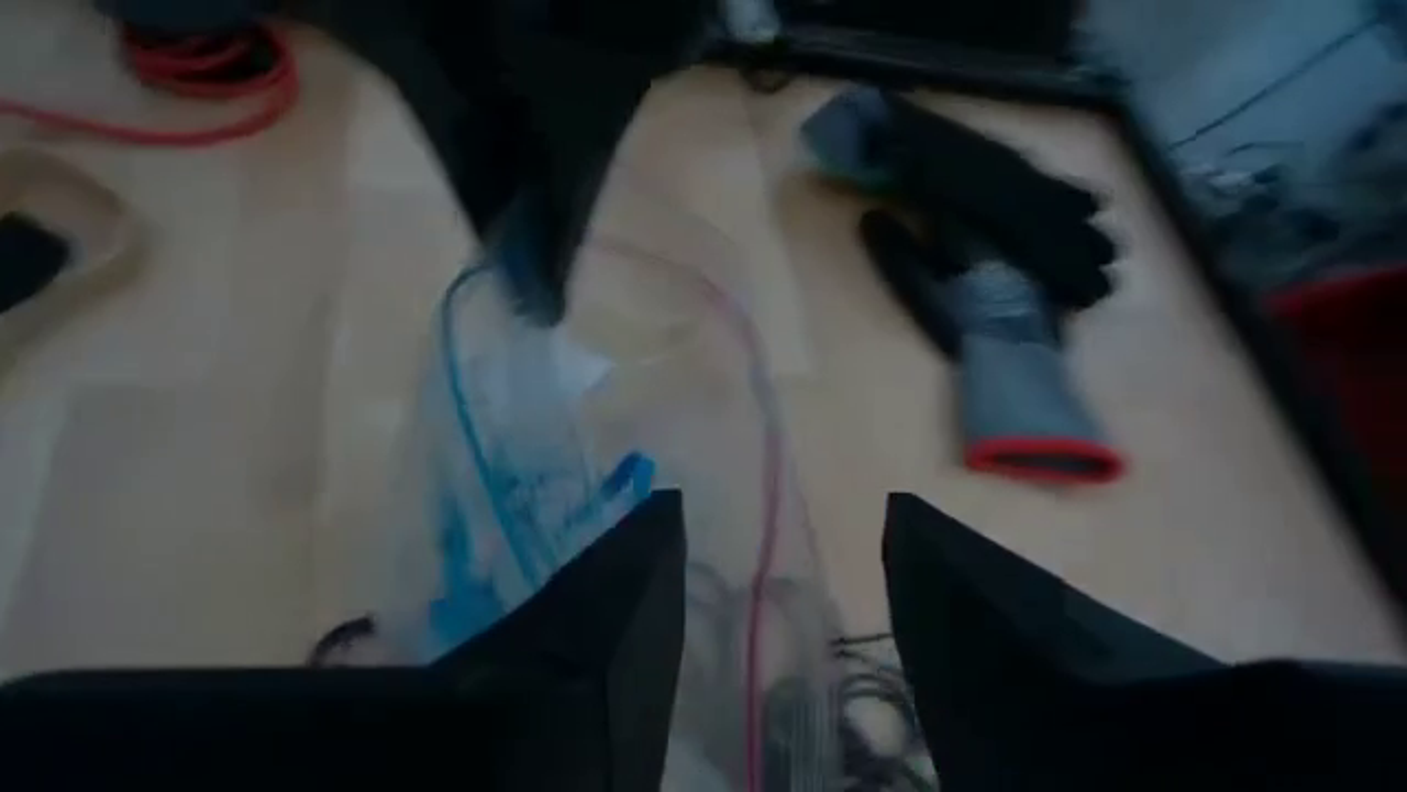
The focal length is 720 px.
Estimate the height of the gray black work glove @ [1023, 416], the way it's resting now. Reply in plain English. As it sits, the gray black work glove @ [1023, 416] is 2.8 centimeters tall.
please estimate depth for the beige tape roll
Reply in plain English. The beige tape roll is at a depth of 28.2 centimeters.
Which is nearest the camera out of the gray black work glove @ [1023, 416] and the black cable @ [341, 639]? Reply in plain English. Of the gray black work glove @ [1023, 416] and the black cable @ [341, 639], the one in front from the camera's view is the black cable.
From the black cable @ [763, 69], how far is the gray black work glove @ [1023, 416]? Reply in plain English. distance from the black cable @ [763, 69] to the gray black work glove @ [1023, 416] is roughly 27.7 centimeters
